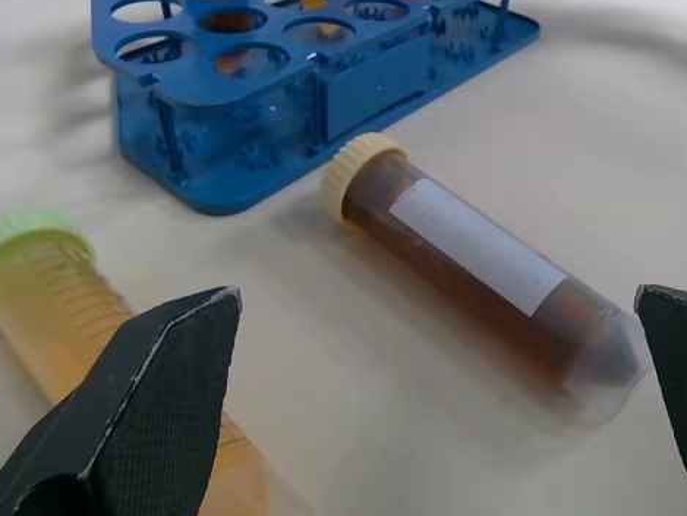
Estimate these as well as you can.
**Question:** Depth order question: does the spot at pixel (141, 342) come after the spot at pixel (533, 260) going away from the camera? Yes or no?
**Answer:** No

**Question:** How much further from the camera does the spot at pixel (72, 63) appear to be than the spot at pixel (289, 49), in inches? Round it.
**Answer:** Roughly 3 inches

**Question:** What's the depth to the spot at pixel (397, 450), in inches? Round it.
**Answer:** Roughly 6 inches

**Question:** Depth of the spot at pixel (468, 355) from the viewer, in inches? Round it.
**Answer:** Roughly 7 inches

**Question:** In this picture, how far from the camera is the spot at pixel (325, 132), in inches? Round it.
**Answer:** Roughly 9 inches

